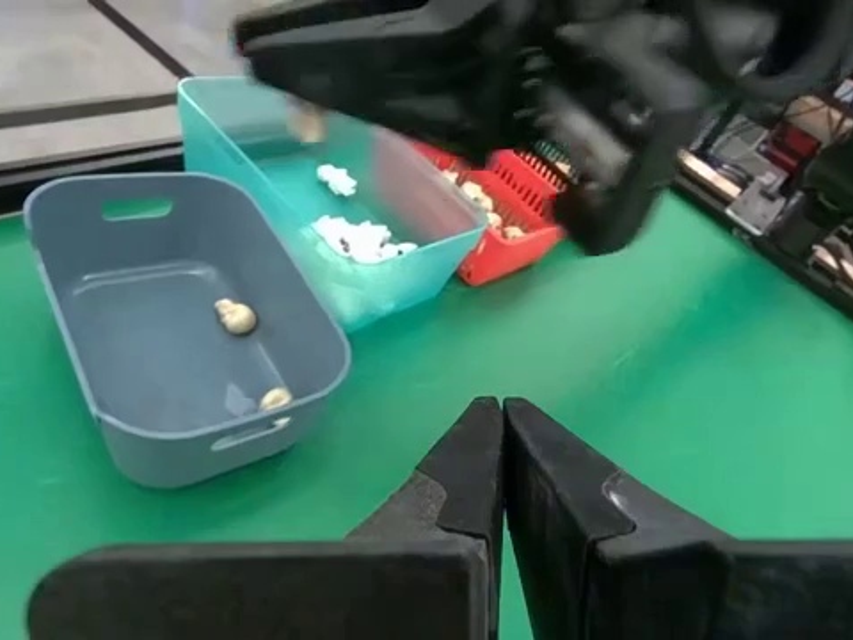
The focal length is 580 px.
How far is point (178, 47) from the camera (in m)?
2.080
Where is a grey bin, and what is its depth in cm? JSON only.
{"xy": [155, 242], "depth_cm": 30.9}
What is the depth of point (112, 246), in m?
0.295
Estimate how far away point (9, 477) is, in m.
0.226
